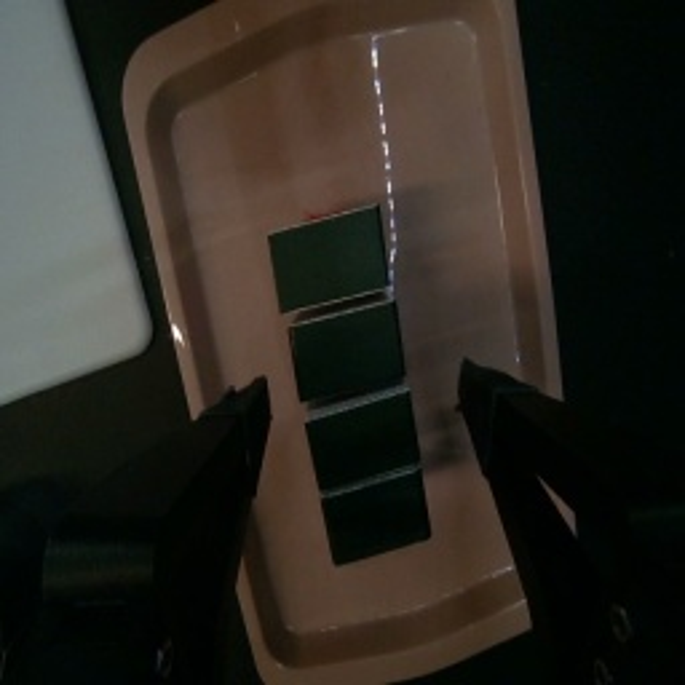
Prompt: which is nearer, the spot at pixel (103,640) or the spot at pixel (584,319)
Response: The spot at pixel (103,640)

Prompt: More than 10 centimetres between the camera and the spot at pixel (30,218)? (Y/N)
Response: Y

Prompt: Now determine: the spot at pixel (416,576) or the spot at pixel (298,268), which is farther from the camera?
Response: The spot at pixel (416,576)

Prompt: In this picture, how far from the camera is the spot at pixel (132,62)?
Response: 16.0 centimetres

Prompt: Could you estimate how far the spot at pixel (381,445) is from the camera?
Response: 15.0 centimetres

Prompt: how far is the spot at pixel (132,62) from the spot at pixel (584,319) in real life
Response: 20.7 centimetres

